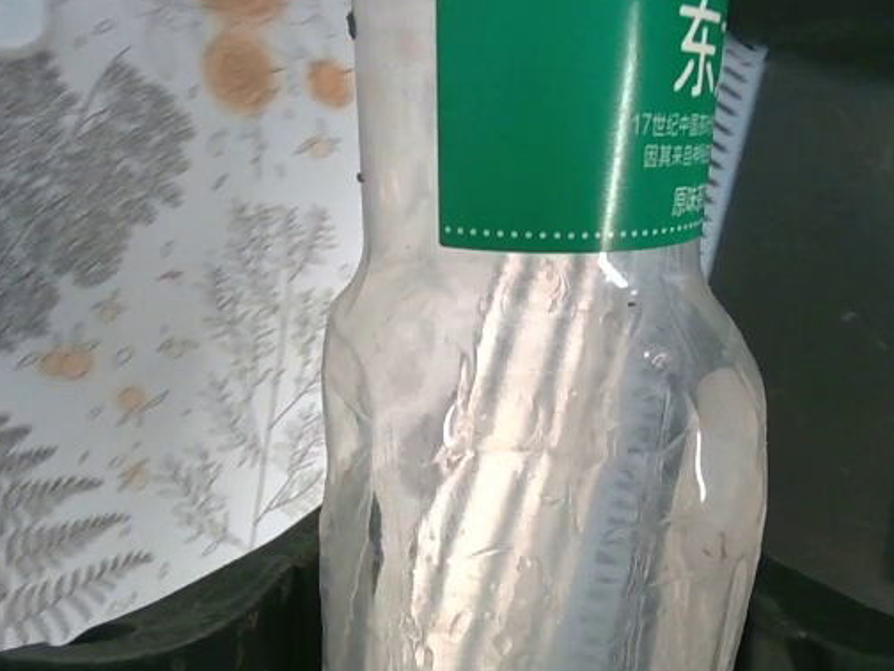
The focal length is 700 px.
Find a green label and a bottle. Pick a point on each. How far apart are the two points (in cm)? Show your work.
Green label: at (575, 89), depth ≈ 6.3 cm
Bottle: at (543, 510), depth ≈ 7.3 cm
Difference in the image plane ≈ 4.0 cm
Depth difference = 7.3 - 6.3 = 1.0 cm
Total distance = √(difference in the image plane² + depth difference²) = √(4.0² + 1.0²) = 4.1 cm
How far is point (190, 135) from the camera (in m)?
0.291
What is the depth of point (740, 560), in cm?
8.4
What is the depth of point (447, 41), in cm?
6.3
